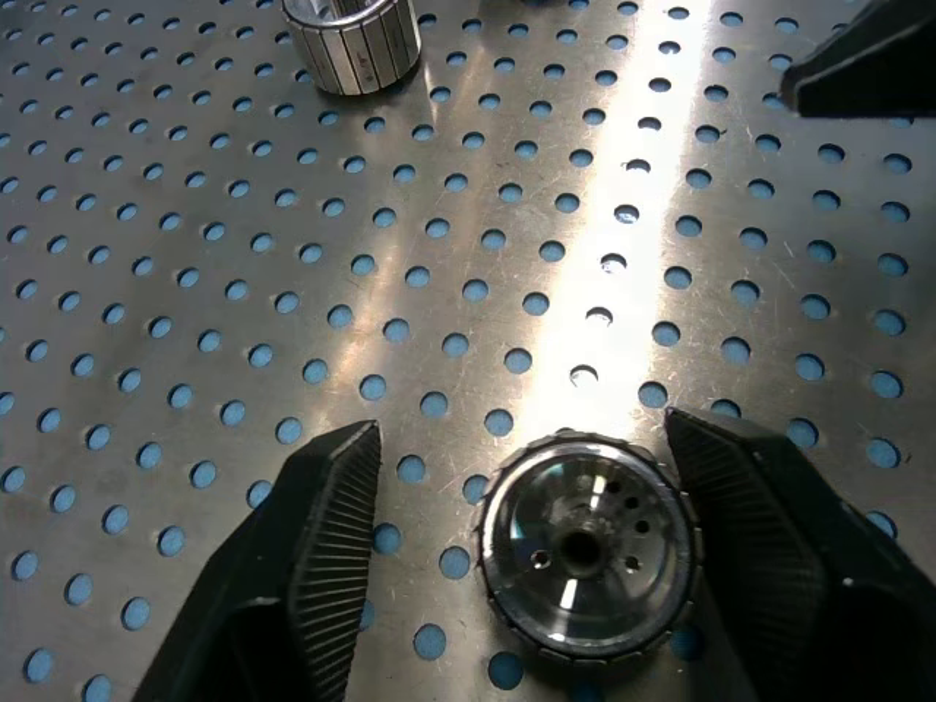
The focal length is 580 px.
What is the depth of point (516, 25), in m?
0.176
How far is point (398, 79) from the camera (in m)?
0.174
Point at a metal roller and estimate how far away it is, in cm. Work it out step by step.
Position in the image: (359, 44)
Edges: (297, 47), (419, 47)
Size in pixels = 419 - 297 = 122 px
True size ~ 3.6 cm
Depth = focal length * true size / size in pixels = 580 * 3.6 / 122 = 17.1 cm
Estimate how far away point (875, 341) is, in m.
0.122
